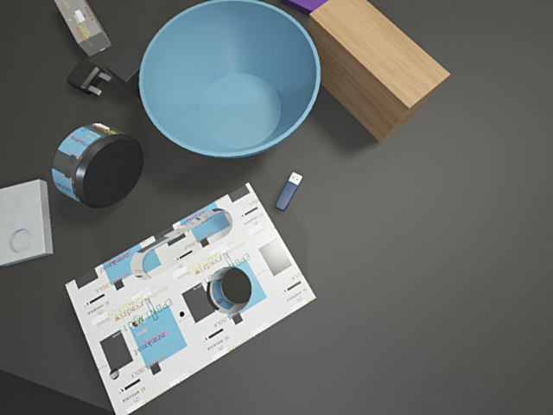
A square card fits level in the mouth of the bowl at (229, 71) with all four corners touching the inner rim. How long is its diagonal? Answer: approx. 17.7 centimetres
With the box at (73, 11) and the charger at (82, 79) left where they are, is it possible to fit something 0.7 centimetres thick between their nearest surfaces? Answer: yes
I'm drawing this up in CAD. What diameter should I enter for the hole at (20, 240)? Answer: approx. 2.7 centimetres
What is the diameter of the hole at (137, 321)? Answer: approx. 1.0 centimetres
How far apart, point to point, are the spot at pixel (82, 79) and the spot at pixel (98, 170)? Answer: approx. 16.5 centimetres
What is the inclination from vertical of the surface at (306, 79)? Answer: approx. 25 deg
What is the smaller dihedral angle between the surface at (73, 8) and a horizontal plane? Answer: approx. 0 deg
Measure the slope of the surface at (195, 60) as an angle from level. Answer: approx. 59 deg
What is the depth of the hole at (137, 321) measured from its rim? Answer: approx. 0.6 centimetres
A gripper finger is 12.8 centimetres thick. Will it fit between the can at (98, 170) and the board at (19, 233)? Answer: no
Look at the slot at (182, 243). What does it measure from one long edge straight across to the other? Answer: approx. 2.9 centimetres
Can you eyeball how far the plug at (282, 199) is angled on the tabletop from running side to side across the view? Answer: approx. 62 deg
